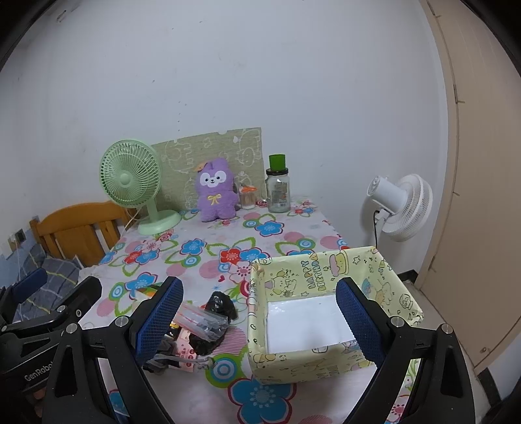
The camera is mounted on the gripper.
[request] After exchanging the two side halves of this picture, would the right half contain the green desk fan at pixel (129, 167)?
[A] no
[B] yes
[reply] B
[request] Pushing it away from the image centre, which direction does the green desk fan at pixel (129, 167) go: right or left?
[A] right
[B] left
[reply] B
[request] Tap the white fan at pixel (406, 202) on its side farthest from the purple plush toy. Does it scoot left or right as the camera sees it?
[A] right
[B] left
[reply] B
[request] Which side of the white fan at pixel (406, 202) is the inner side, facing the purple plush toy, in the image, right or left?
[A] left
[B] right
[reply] A
